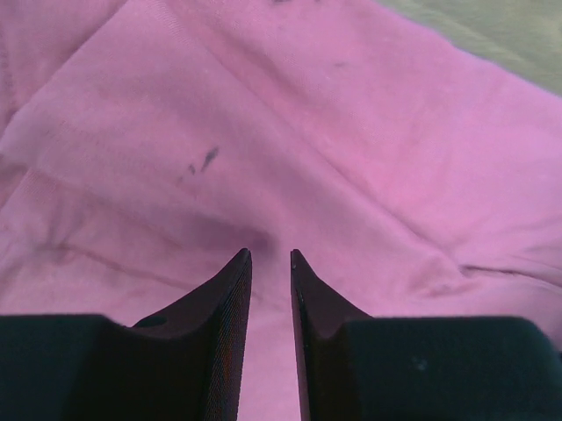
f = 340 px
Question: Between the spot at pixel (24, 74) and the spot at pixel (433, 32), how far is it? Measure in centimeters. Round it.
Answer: roughly 18 cm

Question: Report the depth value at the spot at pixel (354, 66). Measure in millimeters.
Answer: roughly 160 mm

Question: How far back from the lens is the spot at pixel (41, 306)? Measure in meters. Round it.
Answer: roughly 0.15 m

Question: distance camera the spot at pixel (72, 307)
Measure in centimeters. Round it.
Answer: roughly 16 cm

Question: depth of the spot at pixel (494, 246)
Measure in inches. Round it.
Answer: roughly 9 in

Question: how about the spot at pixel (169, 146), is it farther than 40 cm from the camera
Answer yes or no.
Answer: no

